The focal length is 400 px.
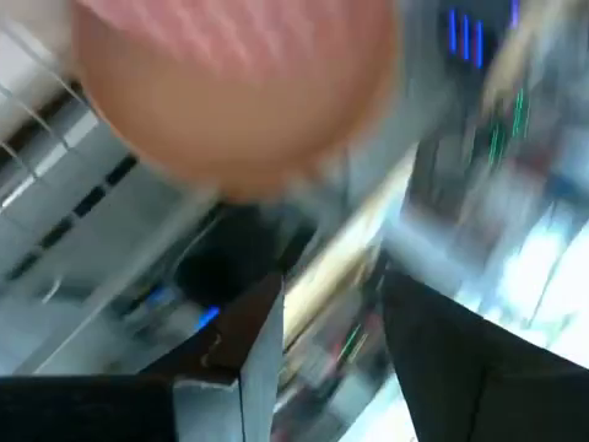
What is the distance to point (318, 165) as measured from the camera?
241 millimetres

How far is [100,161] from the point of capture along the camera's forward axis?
1.056 ft

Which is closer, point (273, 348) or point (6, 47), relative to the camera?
point (273, 348)

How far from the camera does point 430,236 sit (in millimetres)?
2561

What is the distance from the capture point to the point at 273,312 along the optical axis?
0.268 feet

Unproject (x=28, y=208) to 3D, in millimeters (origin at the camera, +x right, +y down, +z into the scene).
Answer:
(-195, -9, 297)

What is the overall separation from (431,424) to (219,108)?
0.204 meters

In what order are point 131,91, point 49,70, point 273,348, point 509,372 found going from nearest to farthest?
point 509,372
point 273,348
point 131,91
point 49,70

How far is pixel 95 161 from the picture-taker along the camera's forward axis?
0.319 m

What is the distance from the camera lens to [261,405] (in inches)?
3.04

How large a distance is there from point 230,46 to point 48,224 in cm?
20.4

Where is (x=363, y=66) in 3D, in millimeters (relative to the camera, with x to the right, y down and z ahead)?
(44, -97, 249)

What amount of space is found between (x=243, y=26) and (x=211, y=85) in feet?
0.127

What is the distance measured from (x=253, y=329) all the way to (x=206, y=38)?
204 millimetres

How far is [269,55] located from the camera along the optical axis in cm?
24.3

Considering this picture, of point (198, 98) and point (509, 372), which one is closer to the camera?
point (509, 372)

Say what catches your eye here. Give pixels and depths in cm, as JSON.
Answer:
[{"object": "pink plate", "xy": [232, 85], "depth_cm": 23.7}]

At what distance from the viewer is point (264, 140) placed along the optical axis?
242 mm
